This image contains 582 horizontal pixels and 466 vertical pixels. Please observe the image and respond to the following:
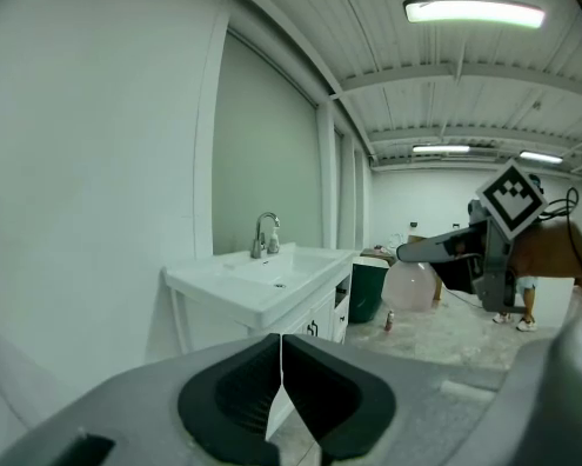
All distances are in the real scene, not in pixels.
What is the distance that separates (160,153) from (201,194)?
250mm

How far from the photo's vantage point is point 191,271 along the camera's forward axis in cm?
67.0

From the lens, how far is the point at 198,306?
525 mm

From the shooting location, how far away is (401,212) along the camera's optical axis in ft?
13.879

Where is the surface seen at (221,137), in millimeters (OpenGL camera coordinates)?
(-412, 592, -978)

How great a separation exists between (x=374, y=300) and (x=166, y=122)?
6.507 feet

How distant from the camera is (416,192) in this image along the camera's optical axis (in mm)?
4044

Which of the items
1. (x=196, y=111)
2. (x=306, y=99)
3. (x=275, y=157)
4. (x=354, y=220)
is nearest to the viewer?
(x=196, y=111)

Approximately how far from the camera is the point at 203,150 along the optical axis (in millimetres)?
746

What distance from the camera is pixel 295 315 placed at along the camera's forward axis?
1.807 ft

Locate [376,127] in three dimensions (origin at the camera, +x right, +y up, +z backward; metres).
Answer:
(1.708, 2.112, -3.143)

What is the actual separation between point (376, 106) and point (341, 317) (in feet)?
10.328

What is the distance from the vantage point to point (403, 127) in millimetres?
2992

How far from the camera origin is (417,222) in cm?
404.5

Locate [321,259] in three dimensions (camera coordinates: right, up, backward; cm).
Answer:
(19.5, -16.7, -111.2)

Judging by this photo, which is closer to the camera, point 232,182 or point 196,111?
point 196,111

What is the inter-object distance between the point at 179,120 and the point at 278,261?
2.965 ft

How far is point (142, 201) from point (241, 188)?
0.652 meters

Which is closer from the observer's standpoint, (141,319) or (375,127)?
(141,319)

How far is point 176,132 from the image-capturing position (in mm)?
628

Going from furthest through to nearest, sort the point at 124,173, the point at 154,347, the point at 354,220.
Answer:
1. the point at 354,220
2. the point at 154,347
3. the point at 124,173

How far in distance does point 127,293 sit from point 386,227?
5007 millimetres
